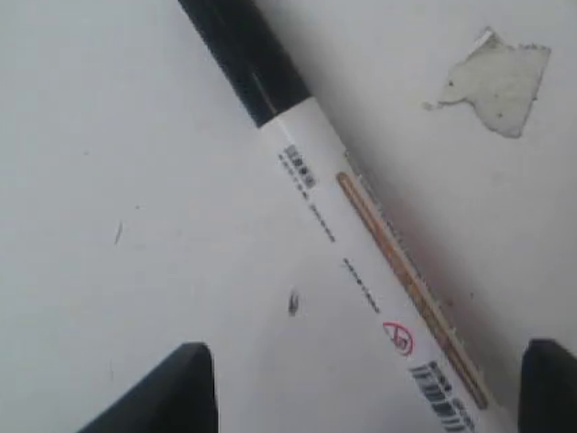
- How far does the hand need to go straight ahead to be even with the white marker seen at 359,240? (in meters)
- 0.023m.
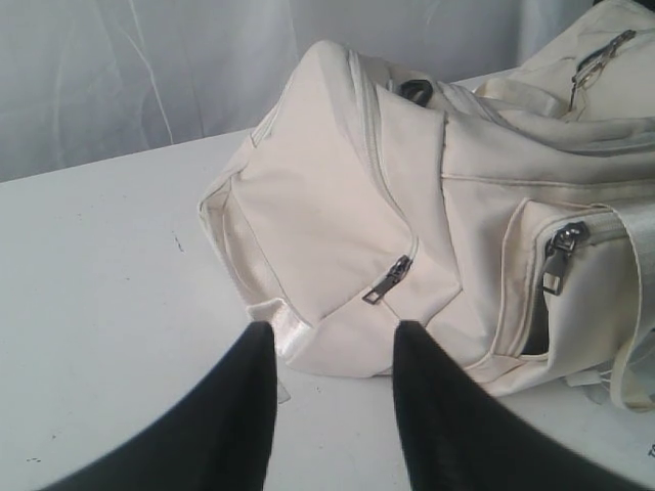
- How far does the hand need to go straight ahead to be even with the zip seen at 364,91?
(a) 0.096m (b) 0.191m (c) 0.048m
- (b)
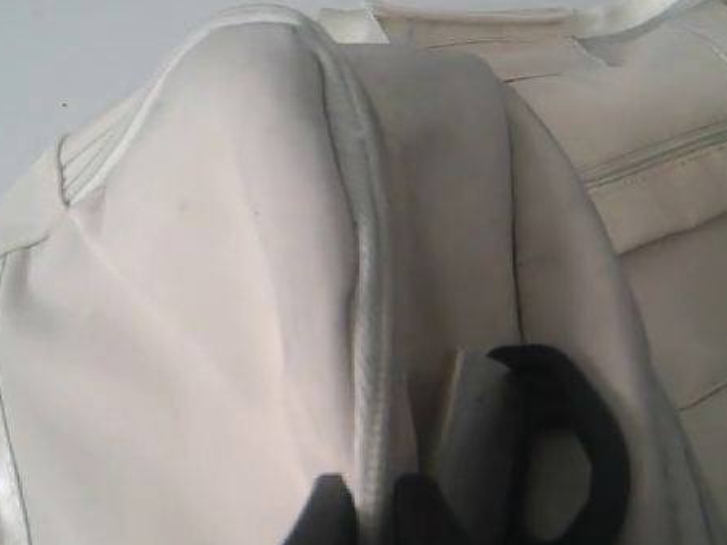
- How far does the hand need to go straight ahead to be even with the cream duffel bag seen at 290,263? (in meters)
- 0.031m.
